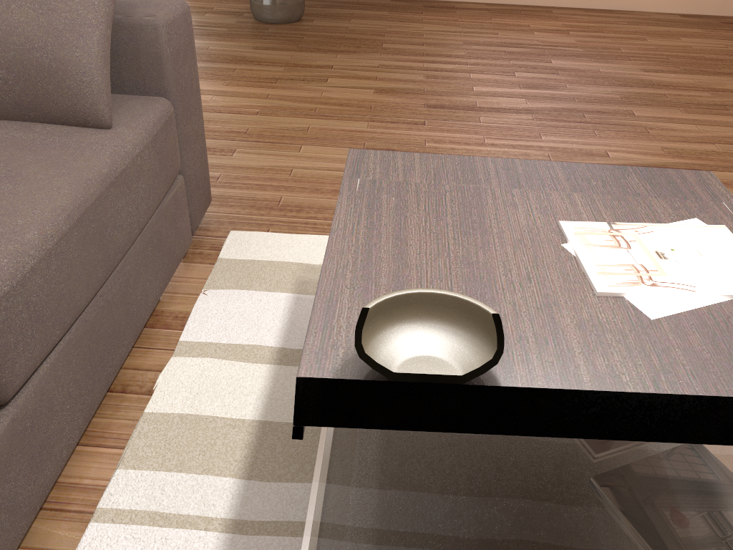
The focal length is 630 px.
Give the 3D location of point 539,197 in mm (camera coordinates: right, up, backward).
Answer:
(366, 164, -1343)

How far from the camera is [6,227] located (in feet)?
3.86

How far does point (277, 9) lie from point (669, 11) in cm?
357

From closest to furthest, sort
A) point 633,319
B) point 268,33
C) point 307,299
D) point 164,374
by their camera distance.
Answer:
point 633,319 < point 164,374 < point 307,299 < point 268,33

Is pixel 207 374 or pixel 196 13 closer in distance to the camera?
pixel 207 374

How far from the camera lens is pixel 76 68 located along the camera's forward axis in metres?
1.50

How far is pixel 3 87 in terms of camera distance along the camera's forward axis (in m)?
1.50

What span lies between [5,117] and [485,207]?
3.84ft

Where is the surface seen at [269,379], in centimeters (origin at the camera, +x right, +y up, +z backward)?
(-25, -27, -165)

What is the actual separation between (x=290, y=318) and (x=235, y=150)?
1.26 metres

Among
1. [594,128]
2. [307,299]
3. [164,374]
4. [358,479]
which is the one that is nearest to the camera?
[358,479]

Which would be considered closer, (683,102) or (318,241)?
(318,241)

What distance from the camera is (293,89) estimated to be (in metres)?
3.58

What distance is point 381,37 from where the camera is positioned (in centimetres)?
462

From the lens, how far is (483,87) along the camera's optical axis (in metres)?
3.76

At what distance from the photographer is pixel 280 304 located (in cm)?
192

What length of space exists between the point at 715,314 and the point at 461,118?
245cm

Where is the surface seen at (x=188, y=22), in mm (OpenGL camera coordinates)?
(-537, 761, -1915)

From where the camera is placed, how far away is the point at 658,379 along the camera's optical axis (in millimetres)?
891

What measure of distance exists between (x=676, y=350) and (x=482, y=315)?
31 cm

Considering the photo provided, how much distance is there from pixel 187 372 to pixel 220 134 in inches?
64.9

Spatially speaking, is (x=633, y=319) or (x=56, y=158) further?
(x=56, y=158)

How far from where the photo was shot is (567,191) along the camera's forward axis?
1.37 meters
